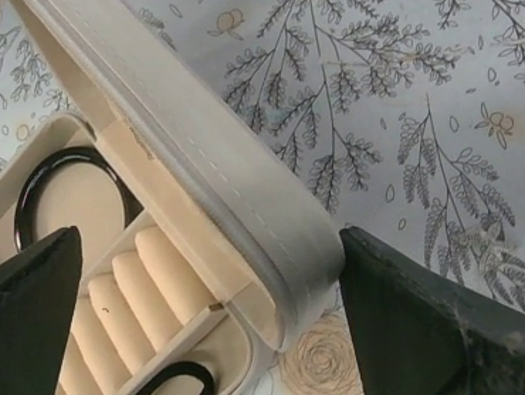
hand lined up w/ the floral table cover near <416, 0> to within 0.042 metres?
no
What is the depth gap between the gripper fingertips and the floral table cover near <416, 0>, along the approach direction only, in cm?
12.3 centimetres
